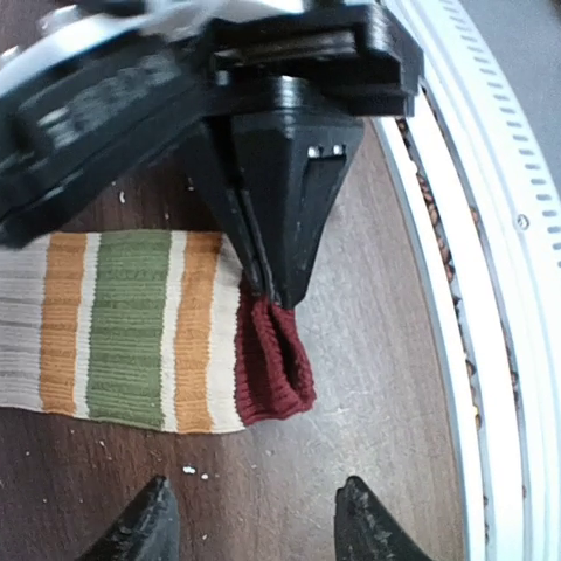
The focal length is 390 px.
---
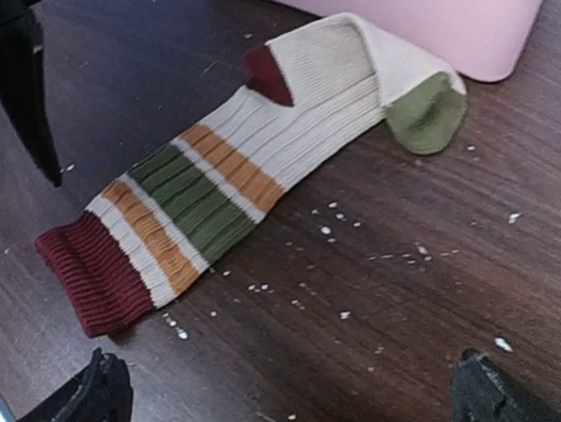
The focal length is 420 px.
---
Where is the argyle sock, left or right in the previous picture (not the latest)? left
